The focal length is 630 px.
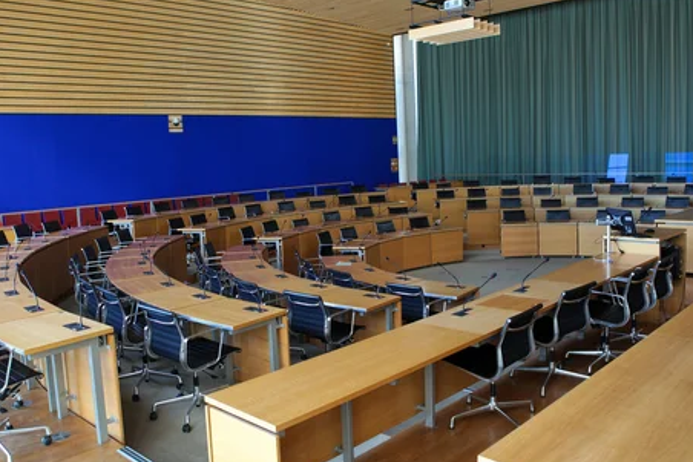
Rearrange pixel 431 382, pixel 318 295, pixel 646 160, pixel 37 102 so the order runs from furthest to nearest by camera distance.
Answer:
1. pixel 646 160
2. pixel 37 102
3. pixel 318 295
4. pixel 431 382

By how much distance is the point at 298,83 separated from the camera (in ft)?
53.8

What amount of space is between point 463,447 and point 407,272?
19.8 feet

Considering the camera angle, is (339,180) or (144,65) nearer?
(144,65)

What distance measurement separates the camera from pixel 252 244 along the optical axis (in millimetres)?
9633

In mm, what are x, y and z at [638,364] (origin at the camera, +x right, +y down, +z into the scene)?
(1465, 669, 3267)

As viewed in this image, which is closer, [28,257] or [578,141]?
[28,257]

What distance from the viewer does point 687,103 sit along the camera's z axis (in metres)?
15.4

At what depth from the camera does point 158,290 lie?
5.71 meters

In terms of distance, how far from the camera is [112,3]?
1257 cm

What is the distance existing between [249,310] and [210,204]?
8816mm

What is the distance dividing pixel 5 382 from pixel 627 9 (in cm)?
1646

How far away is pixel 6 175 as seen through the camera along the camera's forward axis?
11550mm

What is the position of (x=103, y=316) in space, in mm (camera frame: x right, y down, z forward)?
(-2157, 761, 5568)

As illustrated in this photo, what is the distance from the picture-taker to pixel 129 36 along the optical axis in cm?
1291

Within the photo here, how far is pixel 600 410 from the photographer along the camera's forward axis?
2.74 meters

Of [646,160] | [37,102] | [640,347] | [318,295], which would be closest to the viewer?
[640,347]

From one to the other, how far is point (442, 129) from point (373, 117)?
2491mm

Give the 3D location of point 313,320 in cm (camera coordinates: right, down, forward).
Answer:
(-29, 76, 546)

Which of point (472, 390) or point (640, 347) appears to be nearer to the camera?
point (640, 347)

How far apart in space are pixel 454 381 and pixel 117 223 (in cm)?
767

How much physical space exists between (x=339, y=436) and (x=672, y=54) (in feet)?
49.5

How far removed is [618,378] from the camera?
3.09 metres
